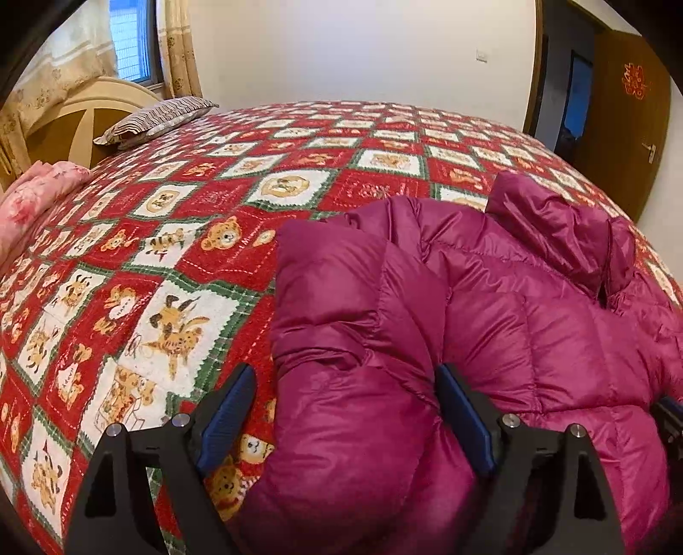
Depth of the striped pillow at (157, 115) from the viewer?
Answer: Approx. 73.1 cm
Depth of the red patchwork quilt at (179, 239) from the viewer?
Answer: Approx. 20.5 cm
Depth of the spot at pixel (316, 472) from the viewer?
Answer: Approx. 6.7 cm
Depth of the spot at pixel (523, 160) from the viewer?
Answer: Approx. 39.1 cm
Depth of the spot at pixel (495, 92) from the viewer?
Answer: Approx. 126.9 cm
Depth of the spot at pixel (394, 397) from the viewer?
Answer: Approx. 8.8 cm
